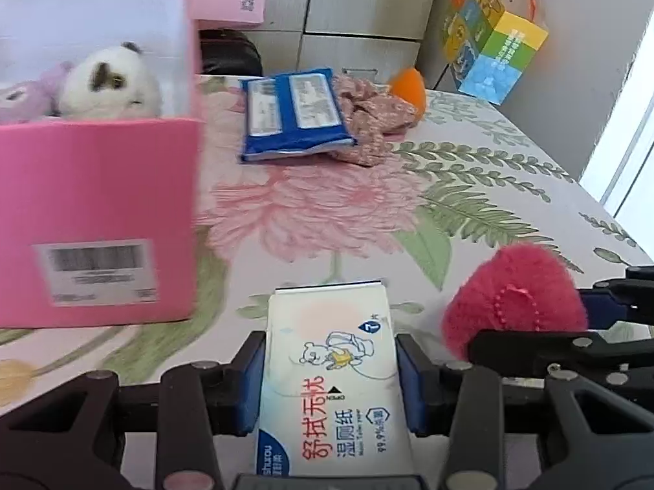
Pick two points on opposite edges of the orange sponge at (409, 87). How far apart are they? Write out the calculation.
Actual size ≈ 4.0 cm
Opposite edges: (396, 74), (427, 105)
Apparent size = √((427 − 396)² + (105 − 74)²) = 44 px
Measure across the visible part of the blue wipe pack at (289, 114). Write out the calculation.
Actual size ≈ 7.5 cm
Opposite edges: (245, 121), (340, 108)
Apparent size = √((340 − 245)² + (121 − 108)²) = 96 px
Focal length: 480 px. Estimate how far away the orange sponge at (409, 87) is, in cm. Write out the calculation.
Distance = focal length × actual size / apparent size = 480 × 4.0 / 44 = 43.6 cm
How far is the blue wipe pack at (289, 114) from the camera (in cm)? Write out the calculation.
Distance = focal length × actual size / apparent size = 480 × 7.5 / 96 = 37.5 cm
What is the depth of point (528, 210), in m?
0.374
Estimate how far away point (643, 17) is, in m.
0.594
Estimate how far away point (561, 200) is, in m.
0.402
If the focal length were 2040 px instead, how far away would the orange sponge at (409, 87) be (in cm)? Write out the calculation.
Distance = focal length × actual size / apparent size = 2040 × 4.0 / 44 = 185.5 cm
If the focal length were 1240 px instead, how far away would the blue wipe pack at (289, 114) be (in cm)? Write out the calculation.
Distance = focal length × actual size / apparent size = 1240 × 7.5 / 96 = 96.9 cm
